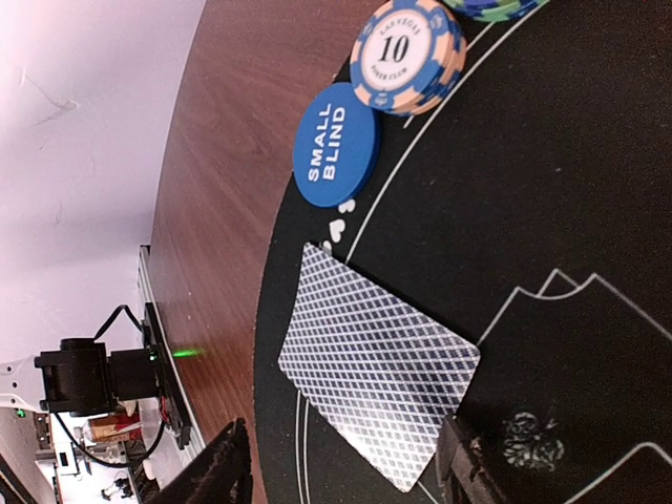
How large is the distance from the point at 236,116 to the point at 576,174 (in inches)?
8.04

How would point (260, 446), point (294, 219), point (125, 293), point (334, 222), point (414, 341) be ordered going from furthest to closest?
point (125, 293)
point (260, 446)
point (294, 219)
point (334, 222)
point (414, 341)

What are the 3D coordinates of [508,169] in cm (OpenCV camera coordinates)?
(4.2, -2.0, 8.1)

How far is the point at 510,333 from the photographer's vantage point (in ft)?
0.27

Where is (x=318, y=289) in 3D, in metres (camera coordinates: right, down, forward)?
(-0.009, 0.016, 0.140)

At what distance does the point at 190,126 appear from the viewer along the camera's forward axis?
0.30 meters

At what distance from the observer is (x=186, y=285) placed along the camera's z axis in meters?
0.30

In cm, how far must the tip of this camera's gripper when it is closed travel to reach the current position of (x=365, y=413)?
2.9

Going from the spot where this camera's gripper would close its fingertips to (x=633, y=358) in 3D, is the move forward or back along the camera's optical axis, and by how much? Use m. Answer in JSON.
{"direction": "back", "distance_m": 0.036}

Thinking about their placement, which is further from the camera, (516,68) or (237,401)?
(237,401)

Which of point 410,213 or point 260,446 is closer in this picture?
point 410,213

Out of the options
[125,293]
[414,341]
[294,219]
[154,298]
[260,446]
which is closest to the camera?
[414,341]

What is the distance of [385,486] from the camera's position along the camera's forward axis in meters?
0.11

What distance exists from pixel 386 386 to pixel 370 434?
0.02m

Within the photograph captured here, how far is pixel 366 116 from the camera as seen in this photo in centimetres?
11.4

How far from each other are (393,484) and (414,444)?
0.02 meters

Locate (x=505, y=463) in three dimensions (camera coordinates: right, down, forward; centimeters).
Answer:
(4.5, 5.8, 7.8)

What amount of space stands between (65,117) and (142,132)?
11.3 centimetres

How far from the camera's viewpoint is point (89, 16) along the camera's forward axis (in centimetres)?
29.1

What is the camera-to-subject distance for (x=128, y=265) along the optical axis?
20.34 inches

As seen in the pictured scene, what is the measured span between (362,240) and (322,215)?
0.080 feet

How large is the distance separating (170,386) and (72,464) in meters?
3.35

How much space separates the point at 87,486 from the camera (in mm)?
2202

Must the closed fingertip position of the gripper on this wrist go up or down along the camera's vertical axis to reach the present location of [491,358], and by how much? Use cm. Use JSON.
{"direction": "up", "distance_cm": 2.6}

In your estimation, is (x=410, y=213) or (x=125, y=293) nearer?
(x=410, y=213)

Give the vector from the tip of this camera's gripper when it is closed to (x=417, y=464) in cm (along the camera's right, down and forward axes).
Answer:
(2.3, 1.6, 0.9)

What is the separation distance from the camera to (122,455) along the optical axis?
2.22m
